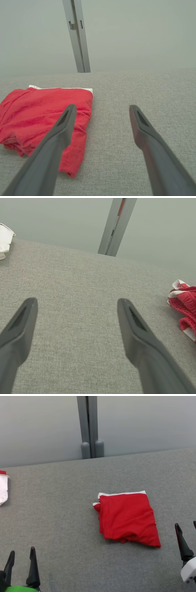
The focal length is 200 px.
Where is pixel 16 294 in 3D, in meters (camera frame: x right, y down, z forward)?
(-0.111, -0.003, 0.259)

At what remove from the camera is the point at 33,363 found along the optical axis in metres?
0.191

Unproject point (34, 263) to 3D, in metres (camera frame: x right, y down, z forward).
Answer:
(-0.109, -0.056, 0.335)

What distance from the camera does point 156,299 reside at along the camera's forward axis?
34.5cm

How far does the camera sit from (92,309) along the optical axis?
0.914 ft

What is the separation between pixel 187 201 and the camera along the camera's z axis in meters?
0.718

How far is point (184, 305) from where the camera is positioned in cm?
30.4

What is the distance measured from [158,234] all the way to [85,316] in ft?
2.026

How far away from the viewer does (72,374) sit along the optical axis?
196 millimetres

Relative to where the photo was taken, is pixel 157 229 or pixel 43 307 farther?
pixel 157 229

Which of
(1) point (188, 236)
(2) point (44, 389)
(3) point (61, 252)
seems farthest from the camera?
(1) point (188, 236)

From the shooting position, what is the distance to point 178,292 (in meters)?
0.296

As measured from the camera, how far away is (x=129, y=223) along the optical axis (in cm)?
73.1

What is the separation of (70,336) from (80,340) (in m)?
0.012

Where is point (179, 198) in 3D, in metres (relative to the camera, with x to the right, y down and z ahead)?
(0.277, -0.331, 0.707)

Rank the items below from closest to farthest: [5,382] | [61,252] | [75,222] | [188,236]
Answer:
[5,382] < [61,252] < [75,222] < [188,236]

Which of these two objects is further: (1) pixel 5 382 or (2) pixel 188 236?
(2) pixel 188 236

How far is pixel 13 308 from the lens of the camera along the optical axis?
23.6 cm

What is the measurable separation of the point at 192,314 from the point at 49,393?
21.6 cm

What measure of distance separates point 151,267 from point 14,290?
32.2 cm

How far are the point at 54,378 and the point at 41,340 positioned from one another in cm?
4.6

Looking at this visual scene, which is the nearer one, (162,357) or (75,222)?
(162,357)

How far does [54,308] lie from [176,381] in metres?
0.210
